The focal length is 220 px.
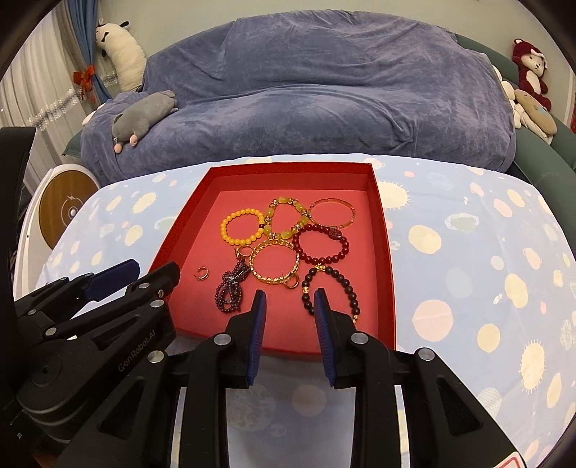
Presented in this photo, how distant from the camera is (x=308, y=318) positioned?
0.676ft

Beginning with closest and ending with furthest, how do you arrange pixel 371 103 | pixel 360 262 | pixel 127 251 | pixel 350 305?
pixel 350 305
pixel 360 262
pixel 127 251
pixel 371 103

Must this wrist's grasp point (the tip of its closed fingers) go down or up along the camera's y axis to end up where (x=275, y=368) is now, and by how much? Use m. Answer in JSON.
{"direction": "down", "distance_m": 0.077}

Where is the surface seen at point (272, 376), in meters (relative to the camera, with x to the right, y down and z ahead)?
(-0.015, 0.120, 0.175)

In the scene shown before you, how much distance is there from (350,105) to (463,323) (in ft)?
2.571

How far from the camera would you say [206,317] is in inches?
8.58

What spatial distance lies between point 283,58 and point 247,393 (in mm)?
1264

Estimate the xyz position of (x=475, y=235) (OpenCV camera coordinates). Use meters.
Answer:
(0.261, -0.009, 0.233)

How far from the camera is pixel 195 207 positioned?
11.34 inches

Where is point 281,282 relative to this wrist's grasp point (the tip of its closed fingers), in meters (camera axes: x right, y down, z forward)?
(-0.009, 0.006, 0.103)

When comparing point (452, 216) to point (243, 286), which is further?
point (452, 216)

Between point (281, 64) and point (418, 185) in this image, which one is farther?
point (281, 64)

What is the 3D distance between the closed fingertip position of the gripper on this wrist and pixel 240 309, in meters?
0.108

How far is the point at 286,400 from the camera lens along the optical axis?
159 mm

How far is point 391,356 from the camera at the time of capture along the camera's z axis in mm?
71

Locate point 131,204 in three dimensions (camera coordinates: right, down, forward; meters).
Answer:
(-0.341, -0.082, 0.392)

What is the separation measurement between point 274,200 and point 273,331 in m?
0.178

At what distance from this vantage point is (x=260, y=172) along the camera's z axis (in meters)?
0.315

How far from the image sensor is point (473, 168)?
0.329 m

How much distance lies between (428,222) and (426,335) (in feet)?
0.512

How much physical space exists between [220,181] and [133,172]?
881 mm

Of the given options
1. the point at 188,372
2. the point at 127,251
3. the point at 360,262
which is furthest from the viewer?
the point at 127,251

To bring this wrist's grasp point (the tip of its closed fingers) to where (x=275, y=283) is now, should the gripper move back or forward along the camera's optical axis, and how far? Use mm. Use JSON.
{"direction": "forward", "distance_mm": 104}

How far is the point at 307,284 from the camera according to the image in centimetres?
22.4

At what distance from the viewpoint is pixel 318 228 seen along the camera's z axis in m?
0.272

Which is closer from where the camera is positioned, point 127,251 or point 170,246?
point 170,246

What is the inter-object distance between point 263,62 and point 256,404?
1.290m
